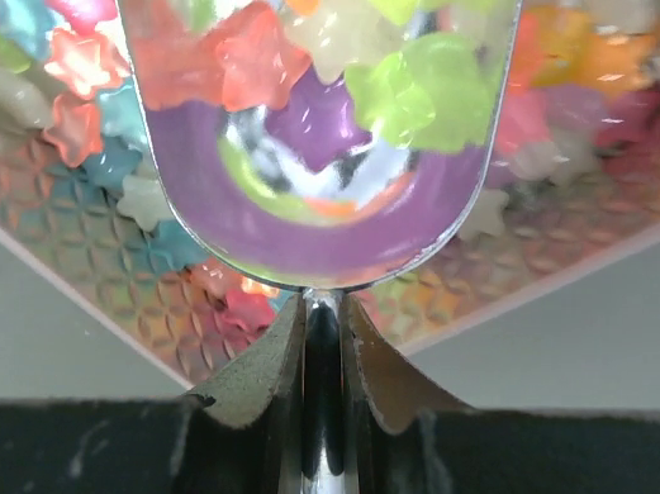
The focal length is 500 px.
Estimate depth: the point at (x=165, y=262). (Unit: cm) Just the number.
17.2

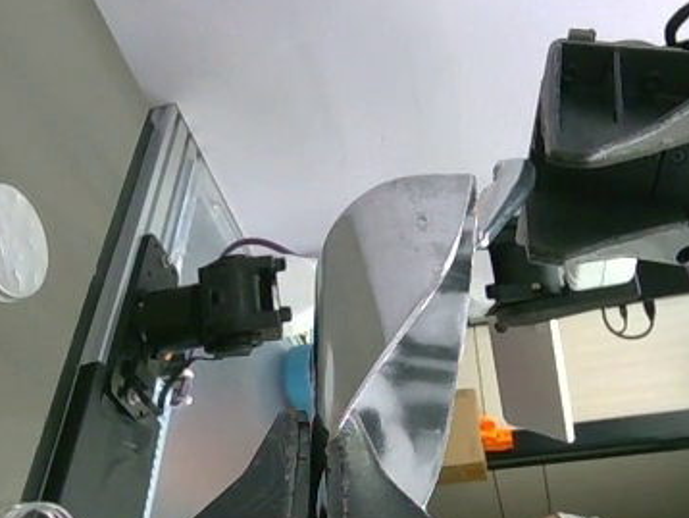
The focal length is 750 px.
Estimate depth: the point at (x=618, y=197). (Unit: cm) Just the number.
29.6

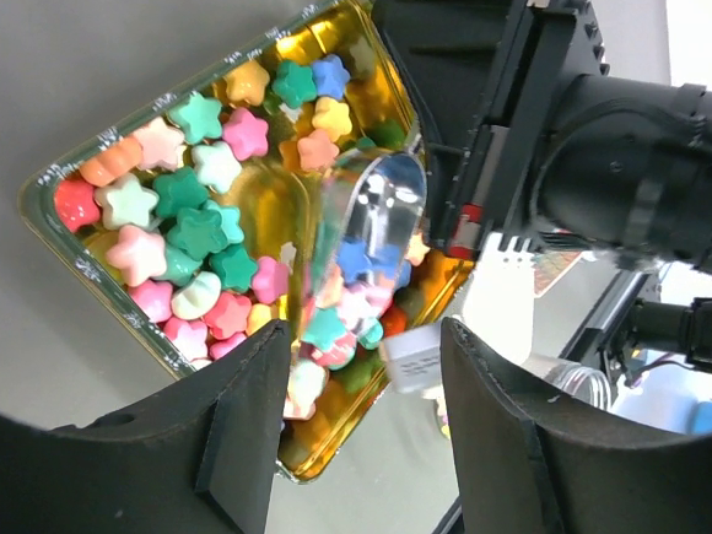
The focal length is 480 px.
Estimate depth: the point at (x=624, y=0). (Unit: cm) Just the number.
54.0

